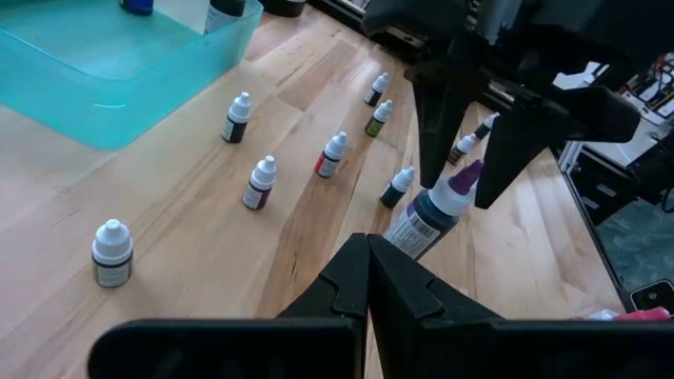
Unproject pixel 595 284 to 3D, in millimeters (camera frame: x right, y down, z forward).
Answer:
(312, 112, 412)

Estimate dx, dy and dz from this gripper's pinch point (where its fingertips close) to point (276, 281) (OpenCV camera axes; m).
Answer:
(-0.054, 0.042, 0.126)

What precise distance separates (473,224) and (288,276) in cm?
24.0

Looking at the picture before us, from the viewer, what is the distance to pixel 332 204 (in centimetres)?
31.1

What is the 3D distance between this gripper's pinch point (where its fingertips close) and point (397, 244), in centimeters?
15.6

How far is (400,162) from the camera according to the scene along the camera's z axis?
16.17 inches

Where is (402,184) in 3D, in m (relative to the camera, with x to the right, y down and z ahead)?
(0.060, -0.008, 0.328)

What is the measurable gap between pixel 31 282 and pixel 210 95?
225 millimetres

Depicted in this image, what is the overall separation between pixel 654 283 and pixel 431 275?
0.473 meters

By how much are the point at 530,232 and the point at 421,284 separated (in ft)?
1.390

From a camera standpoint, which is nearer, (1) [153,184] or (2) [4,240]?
(2) [4,240]

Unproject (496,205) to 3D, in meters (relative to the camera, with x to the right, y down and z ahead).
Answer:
(0.202, 0.016, 0.439)

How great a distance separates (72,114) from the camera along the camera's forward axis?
22.2 cm

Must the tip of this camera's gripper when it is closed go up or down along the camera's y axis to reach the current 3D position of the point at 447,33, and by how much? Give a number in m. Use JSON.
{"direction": "up", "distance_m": 0.103}

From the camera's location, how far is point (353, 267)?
0.078 metres

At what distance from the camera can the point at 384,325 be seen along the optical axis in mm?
80

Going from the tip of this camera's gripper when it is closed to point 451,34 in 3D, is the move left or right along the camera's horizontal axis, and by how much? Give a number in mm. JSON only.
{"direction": "right", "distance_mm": 49}

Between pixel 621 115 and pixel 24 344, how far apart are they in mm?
354

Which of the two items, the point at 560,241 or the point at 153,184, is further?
the point at 560,241

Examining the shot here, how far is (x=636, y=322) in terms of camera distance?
36 mm

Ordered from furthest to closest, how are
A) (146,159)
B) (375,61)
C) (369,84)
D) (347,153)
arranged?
(375,61) → (369,84) → (347,153) → (146,159)

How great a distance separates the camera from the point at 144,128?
27.3 cm

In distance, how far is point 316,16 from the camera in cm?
64.0

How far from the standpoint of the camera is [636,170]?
0.645 m

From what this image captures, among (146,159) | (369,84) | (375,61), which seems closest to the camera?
(146,159)

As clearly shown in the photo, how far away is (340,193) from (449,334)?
0.916 ft

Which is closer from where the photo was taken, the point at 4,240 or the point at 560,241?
the point at 4,240
